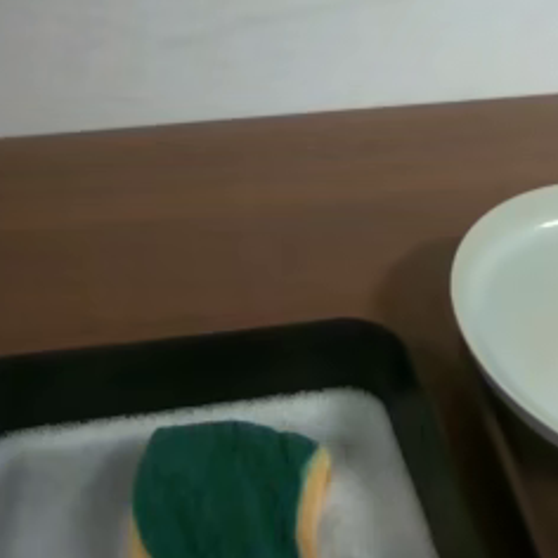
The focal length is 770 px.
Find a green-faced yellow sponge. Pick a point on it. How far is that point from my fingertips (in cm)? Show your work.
Where the fingertips would meet: pixel (304, 482), depth: about 9.5 cm
Green-faced yellow sponge: pixel (230, 483), depth: about 27.7 cm
Ahead = object depth - fingertip depth = 27.7 - 9.5 = 18.2 cm
Right of the fingertips: about -2.8 cm
Down from the fingertips: about 6.5 cm
Straight-line distance = sqrt(ahead^2 + right^2 + down^2) = sqrt(18.2^2 + (-2.8)^2 + 6.5^2) = 19.5 cm
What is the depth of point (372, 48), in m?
0.62
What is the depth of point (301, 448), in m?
0.29
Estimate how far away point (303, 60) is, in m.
0.62
